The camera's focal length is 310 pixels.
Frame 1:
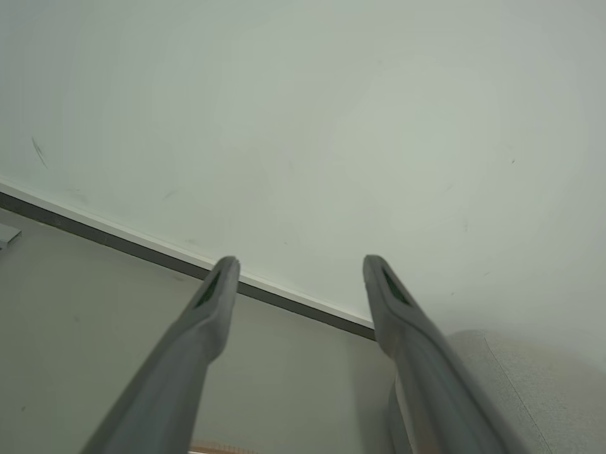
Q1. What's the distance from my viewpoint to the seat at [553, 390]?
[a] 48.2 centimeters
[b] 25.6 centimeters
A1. a

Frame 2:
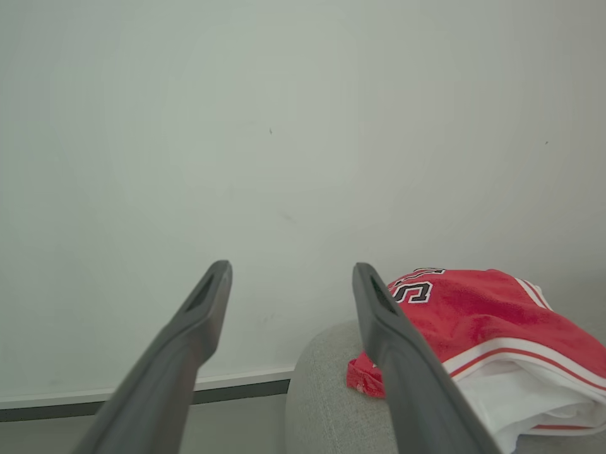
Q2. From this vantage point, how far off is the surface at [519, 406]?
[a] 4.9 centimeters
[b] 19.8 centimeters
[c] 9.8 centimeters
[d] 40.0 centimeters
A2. b

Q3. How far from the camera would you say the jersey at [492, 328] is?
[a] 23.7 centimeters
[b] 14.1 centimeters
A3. a

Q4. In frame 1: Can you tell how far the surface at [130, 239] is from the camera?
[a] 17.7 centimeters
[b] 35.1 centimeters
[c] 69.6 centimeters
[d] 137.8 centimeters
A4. c

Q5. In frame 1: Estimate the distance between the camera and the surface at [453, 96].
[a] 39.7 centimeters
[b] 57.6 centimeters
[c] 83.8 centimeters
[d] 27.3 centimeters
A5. b

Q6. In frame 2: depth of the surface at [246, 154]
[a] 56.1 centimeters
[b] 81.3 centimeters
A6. a

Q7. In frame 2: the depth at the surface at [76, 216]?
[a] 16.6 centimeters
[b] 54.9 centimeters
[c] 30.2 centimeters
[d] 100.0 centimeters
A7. b

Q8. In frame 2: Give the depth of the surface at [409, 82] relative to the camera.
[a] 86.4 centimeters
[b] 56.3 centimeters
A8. b

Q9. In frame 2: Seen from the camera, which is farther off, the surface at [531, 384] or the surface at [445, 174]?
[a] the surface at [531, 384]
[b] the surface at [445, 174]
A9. b

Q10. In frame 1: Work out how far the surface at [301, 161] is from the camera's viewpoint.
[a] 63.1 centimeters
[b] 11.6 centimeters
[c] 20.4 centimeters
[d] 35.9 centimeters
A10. a

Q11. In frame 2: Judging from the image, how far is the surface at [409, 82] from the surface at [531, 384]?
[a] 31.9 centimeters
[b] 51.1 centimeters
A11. b

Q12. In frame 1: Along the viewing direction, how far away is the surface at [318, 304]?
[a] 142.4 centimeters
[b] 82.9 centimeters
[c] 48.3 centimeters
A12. b

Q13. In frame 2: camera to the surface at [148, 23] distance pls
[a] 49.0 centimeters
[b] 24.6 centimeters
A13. a

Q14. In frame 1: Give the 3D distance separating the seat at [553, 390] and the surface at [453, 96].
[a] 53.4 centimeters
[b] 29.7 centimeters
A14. a

